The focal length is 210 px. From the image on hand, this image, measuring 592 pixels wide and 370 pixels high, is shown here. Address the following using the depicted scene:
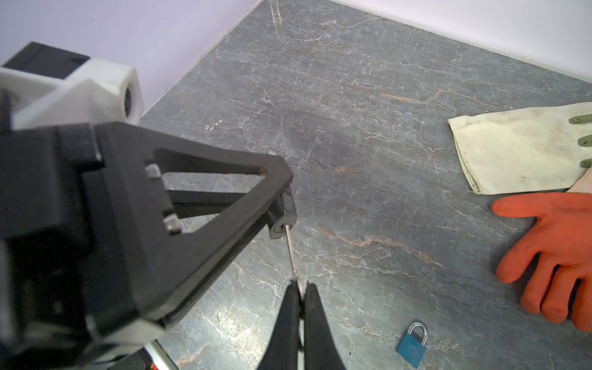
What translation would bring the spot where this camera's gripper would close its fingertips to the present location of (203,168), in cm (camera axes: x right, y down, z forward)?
(-4.5, -5.5, 0.5)

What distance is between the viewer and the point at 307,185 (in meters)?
0.344

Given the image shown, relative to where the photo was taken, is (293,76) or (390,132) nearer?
(390,132)

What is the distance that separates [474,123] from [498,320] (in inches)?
10.43

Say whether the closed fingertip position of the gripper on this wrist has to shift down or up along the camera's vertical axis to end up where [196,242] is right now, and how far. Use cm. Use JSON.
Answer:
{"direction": "up", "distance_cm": 3.0}

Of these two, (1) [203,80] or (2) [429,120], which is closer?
(2) [429,120]

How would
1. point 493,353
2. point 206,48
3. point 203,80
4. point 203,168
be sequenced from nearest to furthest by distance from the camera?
point 203,168, point 493,353, point 203,80, point 206,48

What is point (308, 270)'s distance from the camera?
296 mm

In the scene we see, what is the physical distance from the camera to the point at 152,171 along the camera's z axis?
76mm

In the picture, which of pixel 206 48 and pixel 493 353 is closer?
pixel 493 353

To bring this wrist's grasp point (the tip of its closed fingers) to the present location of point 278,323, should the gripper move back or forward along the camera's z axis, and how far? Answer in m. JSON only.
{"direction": "back", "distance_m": 0.024}

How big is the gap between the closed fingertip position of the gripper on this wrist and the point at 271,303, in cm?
22.4

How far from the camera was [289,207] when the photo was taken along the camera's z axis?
11.5 cm

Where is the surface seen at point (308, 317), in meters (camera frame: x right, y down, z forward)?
(0.003, 0.043, 0.068)

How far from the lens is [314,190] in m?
0.339

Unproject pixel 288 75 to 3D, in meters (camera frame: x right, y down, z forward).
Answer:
(-0.024, -0.204, 0.442)

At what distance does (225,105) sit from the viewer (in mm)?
430

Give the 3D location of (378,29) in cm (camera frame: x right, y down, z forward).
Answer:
(17.7, -31.2, 46.5)

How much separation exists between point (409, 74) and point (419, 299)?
1.214 feet

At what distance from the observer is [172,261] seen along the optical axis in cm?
6.2

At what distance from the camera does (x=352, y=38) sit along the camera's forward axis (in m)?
0.464

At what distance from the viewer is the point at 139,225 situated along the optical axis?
63mm

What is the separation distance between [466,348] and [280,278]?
0.236 meters

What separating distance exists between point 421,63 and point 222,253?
0.496 metres

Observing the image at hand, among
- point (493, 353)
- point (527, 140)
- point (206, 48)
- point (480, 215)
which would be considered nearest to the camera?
point (493, 353)

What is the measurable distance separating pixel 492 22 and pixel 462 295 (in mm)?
475

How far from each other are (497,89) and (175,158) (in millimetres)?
518
